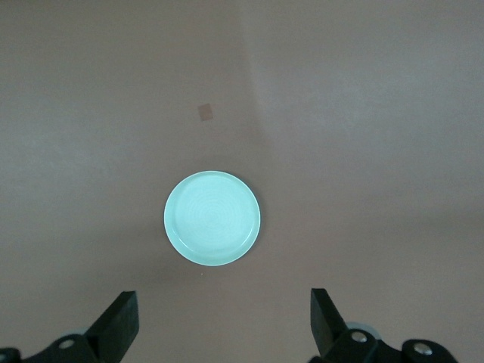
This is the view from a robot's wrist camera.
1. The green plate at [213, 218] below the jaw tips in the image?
no
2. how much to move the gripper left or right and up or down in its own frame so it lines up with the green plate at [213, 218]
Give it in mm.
50 mm left / 39 mm down
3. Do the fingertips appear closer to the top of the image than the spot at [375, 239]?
no
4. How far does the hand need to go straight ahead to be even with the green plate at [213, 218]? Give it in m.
0.408 m
